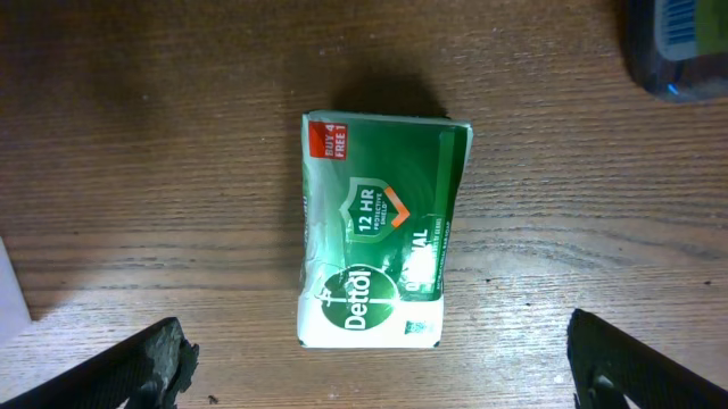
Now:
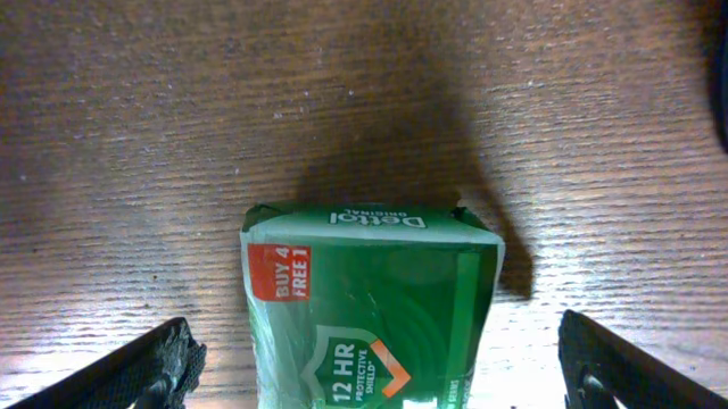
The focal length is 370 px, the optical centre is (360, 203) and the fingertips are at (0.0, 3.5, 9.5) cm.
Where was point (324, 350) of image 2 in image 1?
[354, 193]
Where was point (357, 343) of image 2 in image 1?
[376, 188]
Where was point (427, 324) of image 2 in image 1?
[421, 178]
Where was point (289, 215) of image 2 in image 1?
[332, 110]
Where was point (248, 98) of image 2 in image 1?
[302, 40]
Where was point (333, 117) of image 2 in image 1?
[360, 54]
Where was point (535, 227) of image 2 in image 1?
[501, 136]
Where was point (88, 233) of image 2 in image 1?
[186, 138]
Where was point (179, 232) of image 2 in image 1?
[249, 137]
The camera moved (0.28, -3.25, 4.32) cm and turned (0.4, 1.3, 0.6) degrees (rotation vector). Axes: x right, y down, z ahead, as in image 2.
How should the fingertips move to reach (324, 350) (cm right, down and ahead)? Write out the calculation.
Match in image 1: (354, 193)
Lens distortion: small
Corrected for the turn = (354, 193) rotated by (-0.4, -1.3, -0.6) degrees = (346, 196)
Shift in y = 196 − 350 = -154 px
Pixels from centre = 196 − 203 = -7 px
Depth = (focal length × move down − pixels from centre × move ahead) ÷ shift = (370 × (-3.25) − (-7) × 4.32) ÷ (-154) = (-1202.5 − (-30.24)) ÷ (-154) = -1172.26 ÷ (-154) = 7.6 cm
Right of the camera = (x − centre x) × depth ÷ focal length = (324 − 360) × 7.6 ÷ 370 = -0.7 cm
Down from the camera = (y − centre y) × depth ÷ focal length = (350 − 203) × 7.6 ÷ 370 = 3.0 cm
From the fingertips = (right, down, depth) − fingertips = (-0.7, 3.0, 7.6) − (0.0, 3.5, 9.5) = (-0.7, -0.5, -1.9) cm
Is that point where the fingertips would close? maybe
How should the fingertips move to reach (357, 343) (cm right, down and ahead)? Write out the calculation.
Match in image 1: (376, 188)
Lens distortion: small
Corrected for the turn = (376, 188) rotated by (-0.4, -1.3, -0.6) degrees = (367, 190)
Shift in y = 190 − 343 = -153 px
Pixels from centre = 190 − 203 = -13 px
Depth = (focal length × move down − pixels from centre × move ahead) ÷ shift = (370 × (-3.25) − (-13) × 4.32) ÷ (-153) = (-1202.5 − (-56.16)) ÷ (-153) = -1146.34 ÷ (-153) = 7.5 cm
Right of the camera = (x − centre x) × depth ÷ focal length = (357 − 360) × 7.5 ÷ 370 = -0.1 cm
Down from the camera = (y − centre y) × depth ÷ focal length = (343 − 203) × 7.5 ÷ 370 = 2.8 cm
From the fingertips = (right, down, depth) − fingertips = (-0.1, 2.8, 7.5) − (0.0, 3.5, 9.5) = (-0.1, -0.7, -2.0) cm
Is that point where the fingertips would close? maybe
